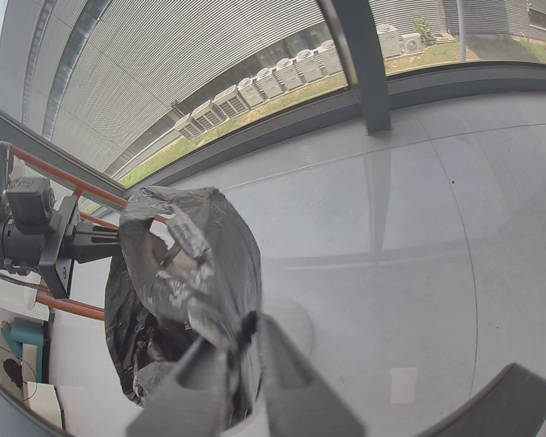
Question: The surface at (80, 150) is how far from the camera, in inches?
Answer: 30.9 inches

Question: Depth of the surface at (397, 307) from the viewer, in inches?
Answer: 12.3 inches

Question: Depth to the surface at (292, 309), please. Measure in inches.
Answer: 15.8 inches

